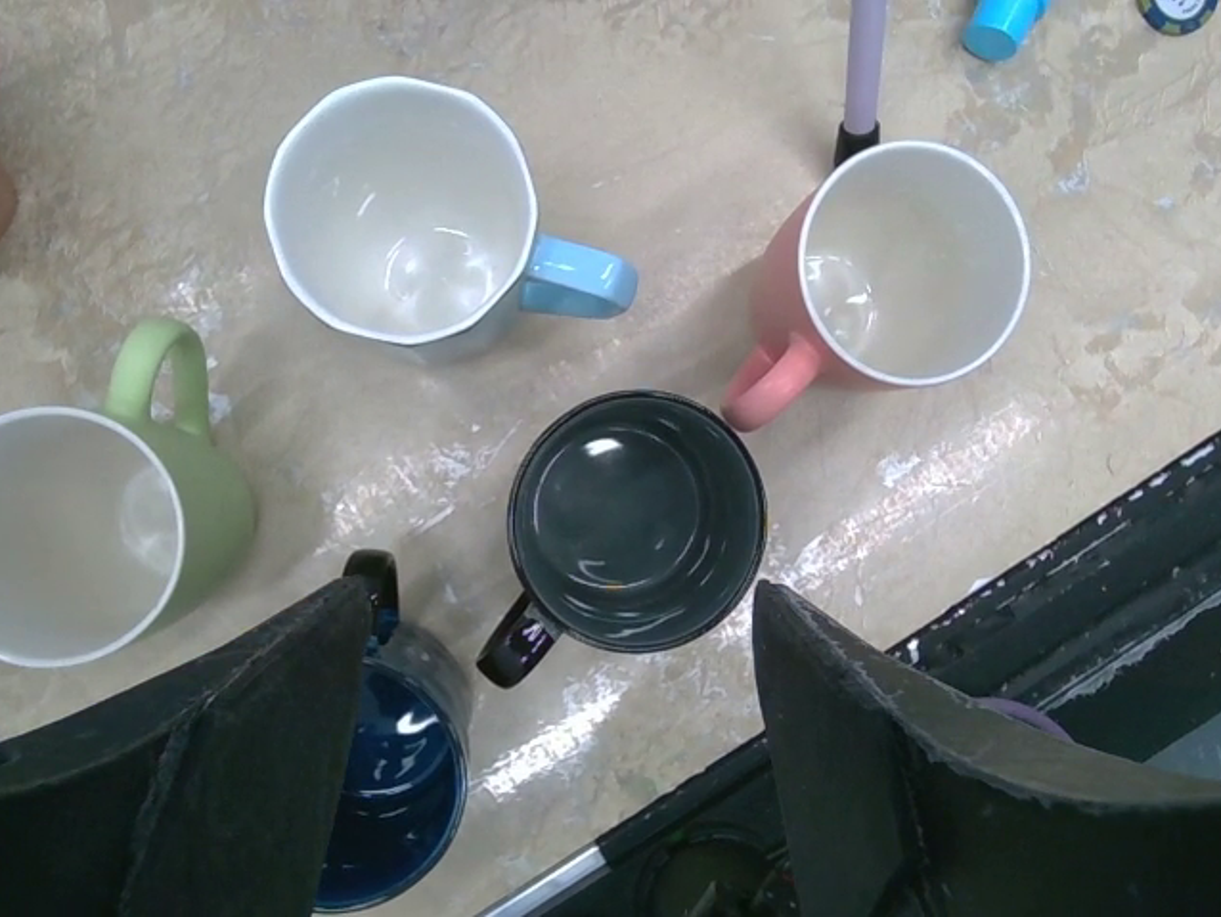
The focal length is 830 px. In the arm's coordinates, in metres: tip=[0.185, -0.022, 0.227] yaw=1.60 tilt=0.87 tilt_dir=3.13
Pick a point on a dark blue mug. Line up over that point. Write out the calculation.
Dark blue mug: at (402, 797)
Going straight down, the gripper lands at: (557, 533)
Gap right in the image ≈ -0.061 m
Gap up in the image ≈ -0.104 m
Image right, in the arm's axes = (cos(yaw), sin(yaw)) = (cos(1.60), sin(1.60)) = (-0.029, 1.000)
Image up, in the arm's axes = (-sin(yaw), cos(yaw)) = (-1.000, -0.029)
Move = gap right · image right + gap up · image up = -0.061 · (-0.029, 1.000) + (-0.104) · (-1.000, -0.029) = (0.106, -0.058) m
Goal = tip + move = (0.185, -0.022) + (0.106, -0.058) = (0.291, -0.080) m
Distance to move = √(0.106² + (-0.058)²) = 0.121 m
Lined up before moving (within 0.02 m)? 0.121 ≥ 0.02, so no
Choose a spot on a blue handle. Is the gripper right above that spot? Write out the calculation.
Blue handle: at (577, 280)
Going straight down, the gripper lands at: (557, 533)
Gap right in the image ≈ 0.006 m
Gap up in the image ≈ 0.087 m
Image right, in the arm's axes = (cos(yaw), sin(yaw)) = (cos(1.60), sin(1.60)) = (-0.029, 1.000)
Image up, in the arm's axes = (-sin(yaw), cos(yaw)) = (-1.000, -0.029)
Move = gap right · image right + gap up · image up = 0.006 · (-0.029, 1.000) + 0.087 · (-1.000, -0.029) = (-0.087, 0.003) m
Goal = tip + move = (0.185, -0.022) + (-0.087, 0.003) = (0.098, -0.019) m
Distance to move = √((-0.087)² + 0.003²) = 0.087 m
Lined up (within 0.02 m)? 0.087 ≥ 0.02, so no
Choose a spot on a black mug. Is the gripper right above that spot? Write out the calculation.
Black mug: at (640, 494)
Going straight down, the gripper lands at: (557, 533)
Gap right in the image ≈ 0.037 m
Gap up in the image ≈ 0.017 m
Image right, in the arm's axes = (cos(yaw), sin(yaw)) = (cos(1.60), sin(1.60)) = (-0.029, 1.000)
Image up, in the arm's axes = (-sin(yaw), cos(yaw)) = (-1.000, -0.029)
Move = gap right · image right + gap up · image up = 0.037 · (-0.029, 1.000) + 0.017 · (-1.000, -0.029) = (-0.018, 0.037) m
Goal = tip + move = (0.185, -0.022) + (-0.018, 0.037) = (0.167, 0.015) m
Distance to move = √((-0.018)² + 0.037²) = 0.041 m
Lined up (within 0.02 m)? 0.041 ≥ 0.02, so no
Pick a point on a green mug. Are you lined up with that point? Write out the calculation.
Green mug: at (81, 525)
Going straight down, the gripper lands at: (557, 533)
Gap right in the image ≈ -0.188 m
Gap up in the image ≈ 0.003 m
Image right, in the arm's axes = (cos(yaw), sin(yaw)) = (cos(1.60), sin(1.60)) = (-0.029, 1.000)
Image up, in the arm's axes = (-sin(yaw), cos(yaw)) = (-1.000, -0.029)
Move = gap right · image right + gap up · image up = -0.188 · (-0.029, 1.000) + 0.003 · (-1.000, -0.029) = (0.002, -0.188) m
Goal = tip + move = (0.185, -0.022) + (0.002, -0.188) = (0.187, -0.210) m
Distance to move = √(0.002² + (-0.188)²) = 0.188 m
Lined up (within 0.02 m)? 0.188 ≥ 0.02, so no
